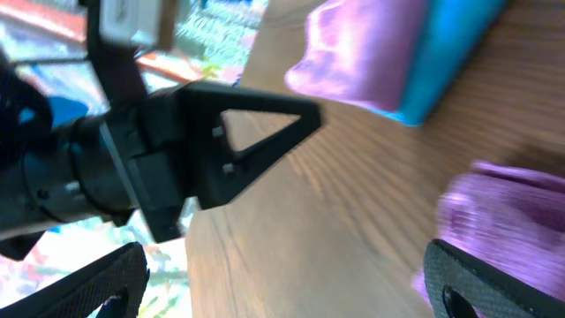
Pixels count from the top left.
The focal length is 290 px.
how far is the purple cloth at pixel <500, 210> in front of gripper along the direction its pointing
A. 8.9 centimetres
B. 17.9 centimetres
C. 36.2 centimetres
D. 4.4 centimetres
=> D. 4.4 centimetres
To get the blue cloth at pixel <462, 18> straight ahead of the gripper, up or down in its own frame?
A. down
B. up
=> B. up
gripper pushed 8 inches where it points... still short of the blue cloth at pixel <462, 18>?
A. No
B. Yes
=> A. No
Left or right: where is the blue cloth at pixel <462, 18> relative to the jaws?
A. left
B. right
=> B. right
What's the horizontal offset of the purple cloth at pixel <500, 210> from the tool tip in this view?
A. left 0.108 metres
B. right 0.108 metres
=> B. right 0.108 metres
